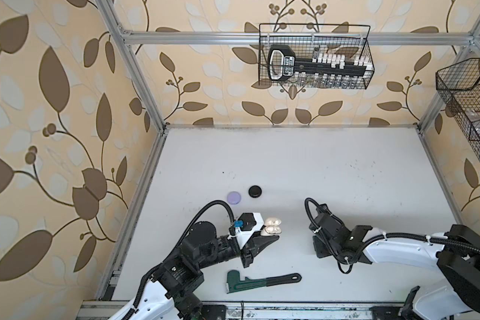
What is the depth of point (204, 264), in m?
0.613
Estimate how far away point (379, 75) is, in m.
1.064
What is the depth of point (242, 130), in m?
1.222
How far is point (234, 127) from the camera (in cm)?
123.4
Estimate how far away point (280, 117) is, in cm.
122.3
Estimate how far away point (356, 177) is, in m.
1.060
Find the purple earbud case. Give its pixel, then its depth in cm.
(234, 198), 99.1 cm
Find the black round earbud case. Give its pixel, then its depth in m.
(254, 191), 1.003 m
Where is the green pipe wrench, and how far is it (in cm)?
(233, 283), 80.1 cm
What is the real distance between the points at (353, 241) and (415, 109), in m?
0.792
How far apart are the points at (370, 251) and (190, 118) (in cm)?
95.1
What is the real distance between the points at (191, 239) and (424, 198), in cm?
84.1
